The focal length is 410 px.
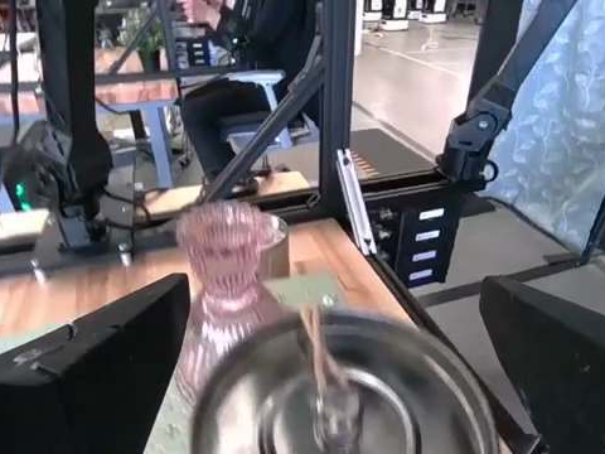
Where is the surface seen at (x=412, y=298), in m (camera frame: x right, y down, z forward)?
(0.129, 0.083, 0.477)

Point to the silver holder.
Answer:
(328, 386)

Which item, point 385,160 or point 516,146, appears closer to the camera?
point 516,146

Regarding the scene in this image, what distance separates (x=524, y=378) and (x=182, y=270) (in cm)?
50.1

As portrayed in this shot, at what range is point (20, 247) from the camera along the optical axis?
1.889 ft

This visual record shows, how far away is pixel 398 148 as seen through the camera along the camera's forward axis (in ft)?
9.778

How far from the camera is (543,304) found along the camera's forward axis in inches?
3.37

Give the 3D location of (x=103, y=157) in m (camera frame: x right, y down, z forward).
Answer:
(-0.255, -0.090, 0.522)

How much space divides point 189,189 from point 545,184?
6.818 ft

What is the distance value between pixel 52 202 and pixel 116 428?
20.32 inches

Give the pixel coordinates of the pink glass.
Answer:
(224,284)

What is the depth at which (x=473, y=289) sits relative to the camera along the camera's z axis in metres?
1.797

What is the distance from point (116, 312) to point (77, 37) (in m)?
0.445

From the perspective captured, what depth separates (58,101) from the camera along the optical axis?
450 millimetres

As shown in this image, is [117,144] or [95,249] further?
[117,144]

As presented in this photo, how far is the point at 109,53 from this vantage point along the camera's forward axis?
1.520 m

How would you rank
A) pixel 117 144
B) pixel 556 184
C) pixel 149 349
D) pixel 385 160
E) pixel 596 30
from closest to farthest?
pixel 149 349 < pixel 596 30 < pixel 556 184 < pixel 117 144 < pixel 385 160

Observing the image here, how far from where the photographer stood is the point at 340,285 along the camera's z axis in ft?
1.637

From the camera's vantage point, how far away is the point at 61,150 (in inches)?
18.40
